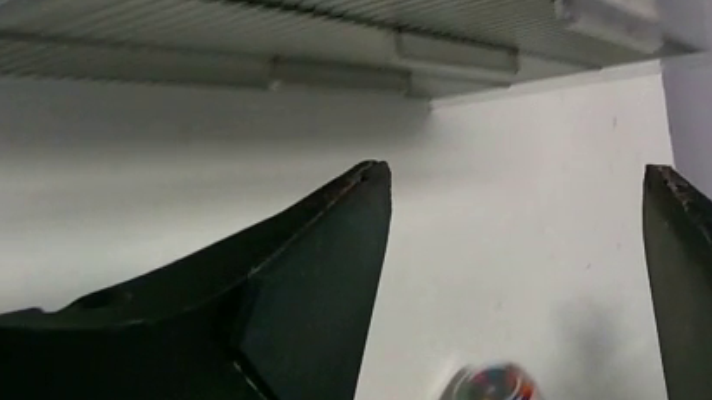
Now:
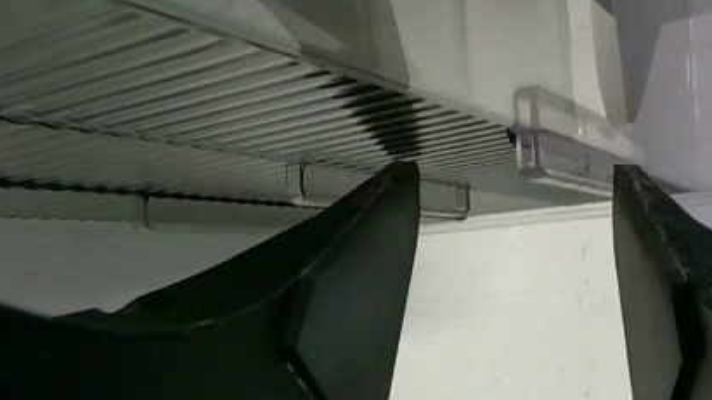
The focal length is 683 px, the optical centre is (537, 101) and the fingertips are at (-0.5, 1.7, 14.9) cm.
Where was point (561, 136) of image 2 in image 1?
out of view
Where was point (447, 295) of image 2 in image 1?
[491, 153]
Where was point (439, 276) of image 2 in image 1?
[481, 139]
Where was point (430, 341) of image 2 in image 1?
[476, 192]
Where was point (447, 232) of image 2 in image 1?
[492, 99]
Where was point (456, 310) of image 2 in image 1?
[499, 168]
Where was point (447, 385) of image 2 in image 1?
[495, 230]
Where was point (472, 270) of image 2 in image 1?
[515, 134]
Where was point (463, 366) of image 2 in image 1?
[508, 215]
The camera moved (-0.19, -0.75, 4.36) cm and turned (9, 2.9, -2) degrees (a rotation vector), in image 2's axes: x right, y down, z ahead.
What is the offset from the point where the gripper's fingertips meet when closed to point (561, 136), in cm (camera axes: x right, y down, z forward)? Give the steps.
In image 1: out of view, so can't triangulate
Depth: about 14.8 cm
Right of the camera = (x - centre x) * depth / focal length = (561 - 537) * 14.8 / 683 = 0.5 cm
Down from the camera = (y - centre y) * depth / focal length = (136 - 101) * 14.8 / 683 = 0.8 cm
From the fingertips = (right, down, depth) - fingertips = (0.5, 0.8, 14.8) - (-0.5, 1.7, 14.9) = (1.0, -0.9, -0.1) cm
Between the fingers? maybe
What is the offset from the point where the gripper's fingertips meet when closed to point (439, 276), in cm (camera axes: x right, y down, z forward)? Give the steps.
In image 1: (481, 139)
Lens distortion: small
Without the rotation = (481, 139) rotated by (-9, -2.9, 2) degrees = (441, 246)
Parallax in y = 246 - 276 = -30 px
Pixels from centre = 246 - 101 = 145 px
Depth = (focal length * move down - pixels from centre * move ahead) / parallax = (683 * (-0.75) - 145 * 4.36) / (-30) = (-512.25 - 632.2) / (-30) = -1144.45 / (-30) = 38.1 cm
Right of the camera = (x - centre x) * depth / focal length = (439 - 537) * 38.1 / 683 = -5.5 cm
Down from the camera = (y - centre y) * depth / focal length = (276 - 101) * 38.1 / 683 = 9.8 cm
From the fingertips = (right, down, depth) - fingertips = (-5.5, 9.8, 38.1) - (-0.5, 1.7, 14.9) = (-5.0, 8.1, 23.2) cm
Between the fingers? no
